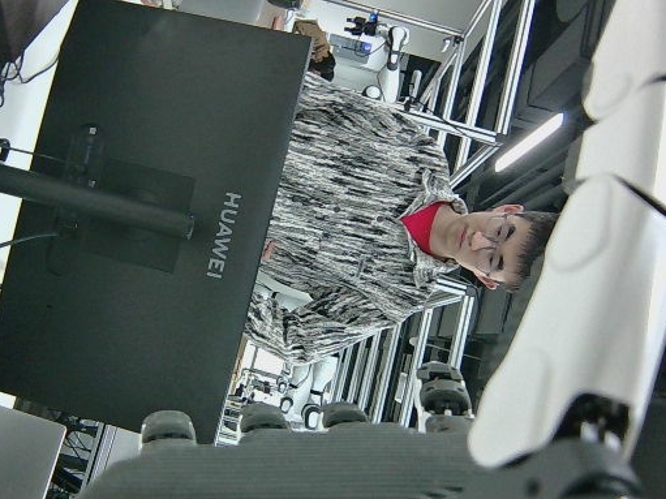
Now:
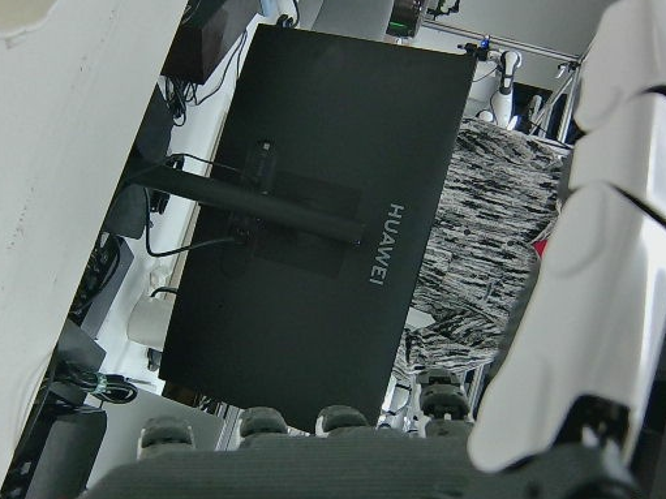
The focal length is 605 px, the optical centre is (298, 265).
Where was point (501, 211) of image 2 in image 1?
[369, 187]
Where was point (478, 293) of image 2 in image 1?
[351, 270]
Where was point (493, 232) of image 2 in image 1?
[362, 208]
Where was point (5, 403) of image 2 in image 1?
out of view
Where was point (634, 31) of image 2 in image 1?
moved
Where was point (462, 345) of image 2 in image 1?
[338, 323]
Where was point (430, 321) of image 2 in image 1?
[307, 299]
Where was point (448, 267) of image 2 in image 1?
[320, 246]
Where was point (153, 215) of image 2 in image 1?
out of view
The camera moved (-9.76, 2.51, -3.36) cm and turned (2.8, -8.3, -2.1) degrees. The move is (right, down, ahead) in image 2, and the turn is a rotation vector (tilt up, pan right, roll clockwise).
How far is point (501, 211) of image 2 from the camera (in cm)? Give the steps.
Match in image 1: (369, 187)
Lens distortion: small
Without the rotation = (369, 187) rotated by (-2.8, 8.3, 2.1) degrees = (462, 219)
Shift in x = 462 - 501 = -39 px
Pixels from centre = 462 - 298 = 164 px
Depth = (focal length * move right - pixels from centre * move ahead) / shift = (605 * (-9.76) - 164 * (-3.36)) / (-39) = (-5904.8 - (-551.04)) / (-39) = -5353.76 / (-39) = 137.3 cm
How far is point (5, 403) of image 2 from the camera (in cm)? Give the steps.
Match in image 1: out of view, so can't triangulate
Depth by eye ≈ 55.3 cm
